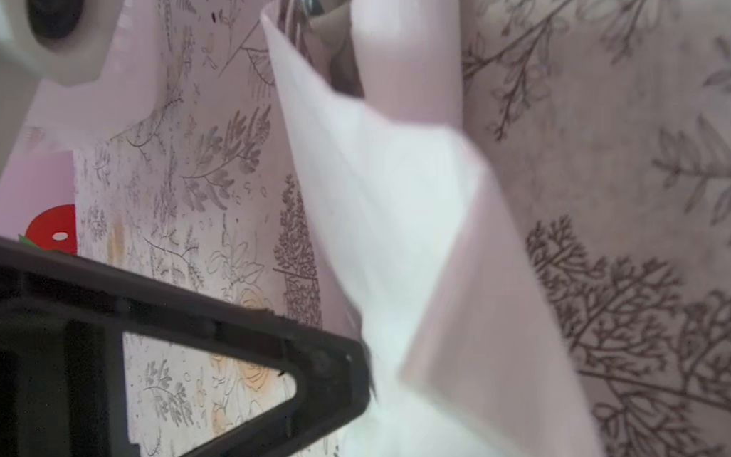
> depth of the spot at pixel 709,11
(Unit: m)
Roughly 0.066 m from the viewpoint.
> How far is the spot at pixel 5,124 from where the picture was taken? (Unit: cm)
About 12.7 cm from the camera.
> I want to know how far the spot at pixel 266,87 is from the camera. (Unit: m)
It's about 0.187 m away.
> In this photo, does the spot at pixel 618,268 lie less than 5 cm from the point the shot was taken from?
No
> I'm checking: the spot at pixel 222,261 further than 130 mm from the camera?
Yes
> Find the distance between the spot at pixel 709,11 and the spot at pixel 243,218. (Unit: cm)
Best guess: 16.9 cm.
